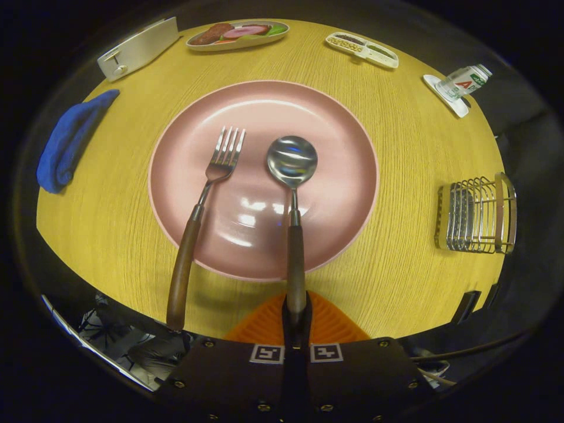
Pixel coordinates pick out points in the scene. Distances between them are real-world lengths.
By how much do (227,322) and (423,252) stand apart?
0.250 meters

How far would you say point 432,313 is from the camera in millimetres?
185

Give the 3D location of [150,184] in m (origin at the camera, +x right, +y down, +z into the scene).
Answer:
(-0.114, -0.028, 0.137)

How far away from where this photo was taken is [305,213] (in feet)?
0.565

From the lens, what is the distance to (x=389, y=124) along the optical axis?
204 mm

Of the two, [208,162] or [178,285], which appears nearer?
[178,285]

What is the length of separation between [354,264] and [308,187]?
0.328 ft

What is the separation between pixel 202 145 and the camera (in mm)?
169

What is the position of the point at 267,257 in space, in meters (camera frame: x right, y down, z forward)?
(-0.013, 0.045, 0.161)

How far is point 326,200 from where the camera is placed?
0.174 m

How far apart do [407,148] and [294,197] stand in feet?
0.588

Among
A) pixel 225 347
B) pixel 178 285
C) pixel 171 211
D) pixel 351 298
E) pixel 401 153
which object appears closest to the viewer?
pixel 225 347

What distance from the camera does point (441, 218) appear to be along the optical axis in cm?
18.5

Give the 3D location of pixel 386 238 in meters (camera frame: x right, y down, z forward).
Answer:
(0.113, 0.034, 0.186)

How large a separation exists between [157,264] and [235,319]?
0.104 metres

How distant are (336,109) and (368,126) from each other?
6.2 cm

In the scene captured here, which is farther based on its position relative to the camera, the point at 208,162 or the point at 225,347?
the point at 208,162

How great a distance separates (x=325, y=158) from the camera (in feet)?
0.585

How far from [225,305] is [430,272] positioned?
259 millimetres

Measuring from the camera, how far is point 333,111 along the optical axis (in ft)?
0.550

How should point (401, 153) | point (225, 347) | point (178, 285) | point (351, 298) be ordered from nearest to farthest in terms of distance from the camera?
point (225, 347) < point (178, 285) < point (351, 298) < point (401, 153)

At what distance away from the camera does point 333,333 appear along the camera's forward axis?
0.249 ft

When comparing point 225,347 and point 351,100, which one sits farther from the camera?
point 351,100
